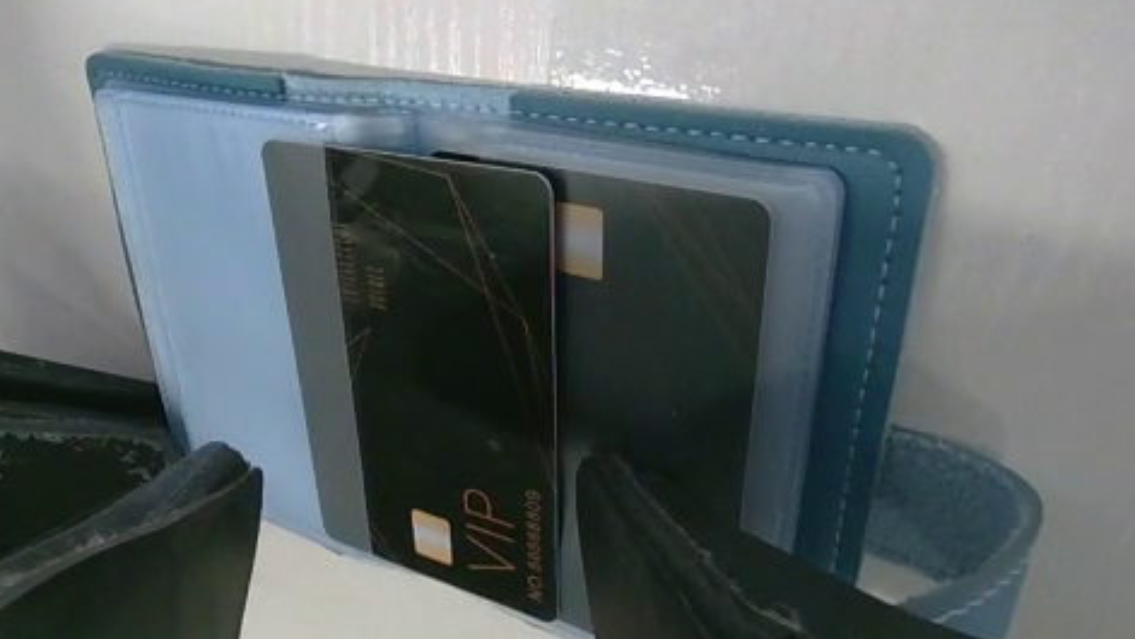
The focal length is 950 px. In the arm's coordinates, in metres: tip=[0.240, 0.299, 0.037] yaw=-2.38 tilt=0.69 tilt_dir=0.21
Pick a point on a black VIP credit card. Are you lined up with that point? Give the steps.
Black VIP credit card: at (454, 382)
Where the gripper would land if lowered straight down: (460, 430)
Error right in the picture ≈ -0.002 m
Error up in the picture ≈ 0.008 m
Picture right, in the arm's axes = (cos(yaw), sin(yaw)) = (cos(-2.38), sin(-2.38)) = (-0.724, -0.690)
Picture up, in the arm's axes = (-sin(yaw), cos(yaw)) = (0.690, -0.724)
Move = error right × picture right + error up × picture up = -0.002 × (-0.724, -0.690) + 0.008 × (0.690, -0.724) = (0.007, -0.004) m
Goal = tip + move = (0.240, 0.299) + (0.007, -0.004) = (0.247, 0.295) m
Distance to move = √(0.007² + (-0.004)²) = 0.008 m
Lined up (within 0.02 m)? 0.008 < 0.02, so yes
